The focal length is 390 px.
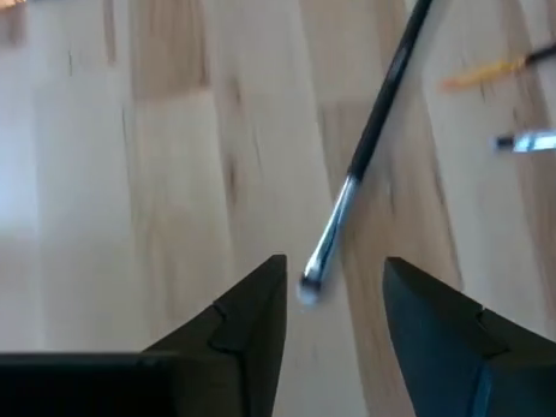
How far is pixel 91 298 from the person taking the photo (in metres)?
0.175

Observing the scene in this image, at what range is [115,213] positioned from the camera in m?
0.177

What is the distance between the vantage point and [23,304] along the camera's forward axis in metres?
0.182

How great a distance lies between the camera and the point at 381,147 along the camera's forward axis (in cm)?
15.5

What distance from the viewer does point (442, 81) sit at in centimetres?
15.2

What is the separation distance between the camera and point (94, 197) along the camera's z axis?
181 millimetres

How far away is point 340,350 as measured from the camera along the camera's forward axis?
14.9 cm

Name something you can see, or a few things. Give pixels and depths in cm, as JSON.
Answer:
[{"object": "thin dark-handled paintbrush", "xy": [366, 136], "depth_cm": 15.5}]

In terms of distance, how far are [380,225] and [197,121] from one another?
90mm

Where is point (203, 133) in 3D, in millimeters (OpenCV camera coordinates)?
(-32, -32, 172)

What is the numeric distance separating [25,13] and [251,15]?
0.116m

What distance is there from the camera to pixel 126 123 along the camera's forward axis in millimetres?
181

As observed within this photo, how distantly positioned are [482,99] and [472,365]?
0.122m

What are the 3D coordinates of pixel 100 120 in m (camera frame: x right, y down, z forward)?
(-0.081, -0.040, 0.184)

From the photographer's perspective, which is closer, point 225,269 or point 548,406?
point 548,406

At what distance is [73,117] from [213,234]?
89 millimetres

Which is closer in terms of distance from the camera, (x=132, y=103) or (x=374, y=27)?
(x=374, y=27)

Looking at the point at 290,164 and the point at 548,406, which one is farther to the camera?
the point at 290,164
